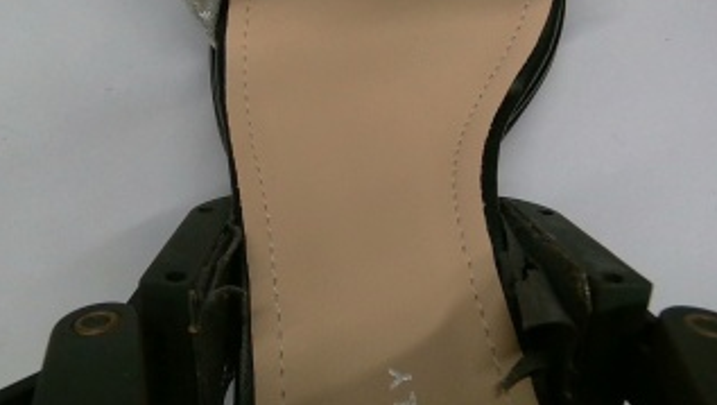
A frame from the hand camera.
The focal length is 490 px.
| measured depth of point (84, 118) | 0.12 metres. |
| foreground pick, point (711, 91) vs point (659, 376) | Point (659, 376). |
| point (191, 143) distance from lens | 0.12 metres. |
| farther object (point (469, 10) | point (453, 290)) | Point (469, 10). |
